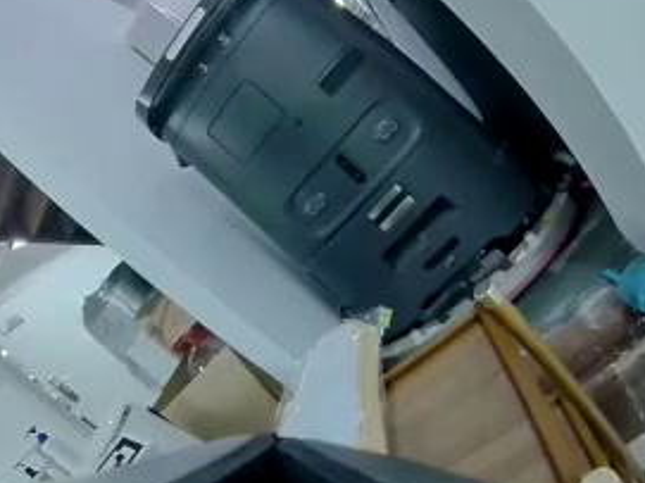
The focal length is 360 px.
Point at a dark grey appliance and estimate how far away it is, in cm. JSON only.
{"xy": [315, 127], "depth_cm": 75.3}
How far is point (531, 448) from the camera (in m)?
0.23
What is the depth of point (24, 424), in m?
2.21
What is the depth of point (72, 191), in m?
0.77
